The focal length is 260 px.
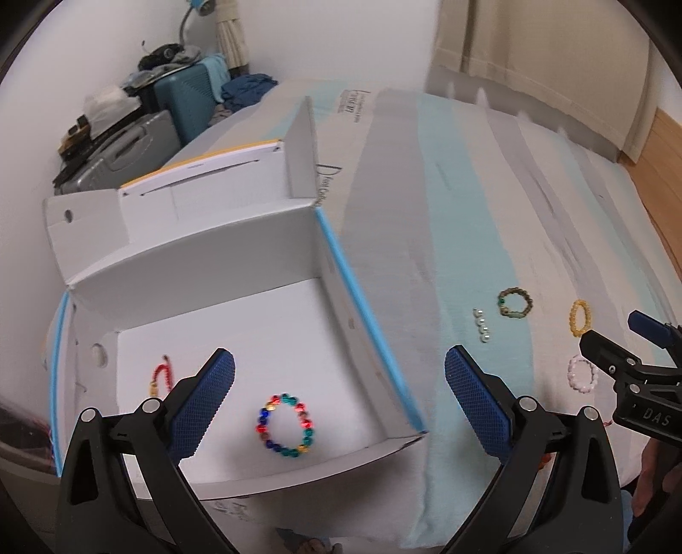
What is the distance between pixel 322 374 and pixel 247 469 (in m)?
0.14

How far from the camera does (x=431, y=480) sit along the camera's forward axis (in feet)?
0.67

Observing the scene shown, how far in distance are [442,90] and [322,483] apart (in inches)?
52.03

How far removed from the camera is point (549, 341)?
0.932ft

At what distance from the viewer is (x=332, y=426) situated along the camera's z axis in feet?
0.79

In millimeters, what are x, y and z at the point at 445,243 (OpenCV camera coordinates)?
(170, -58, 394)

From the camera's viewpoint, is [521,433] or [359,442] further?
[359,442]

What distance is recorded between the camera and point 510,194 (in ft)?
1.66

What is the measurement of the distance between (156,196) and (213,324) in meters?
0.29

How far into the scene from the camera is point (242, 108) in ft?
2.76

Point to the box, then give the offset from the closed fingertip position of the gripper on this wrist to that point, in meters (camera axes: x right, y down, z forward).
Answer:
(205, 256), offset (-0.145, -0.061, 0.127)

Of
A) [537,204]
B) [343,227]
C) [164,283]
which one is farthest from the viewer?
[537,204]

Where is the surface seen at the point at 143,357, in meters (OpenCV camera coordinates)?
(-0.263, 0.104, 0.268)

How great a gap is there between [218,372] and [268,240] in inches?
7.91

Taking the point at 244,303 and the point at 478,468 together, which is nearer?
the point at 478,468

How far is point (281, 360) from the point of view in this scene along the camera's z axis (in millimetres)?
282

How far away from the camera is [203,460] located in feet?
0.68

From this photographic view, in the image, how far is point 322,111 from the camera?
0.76 m
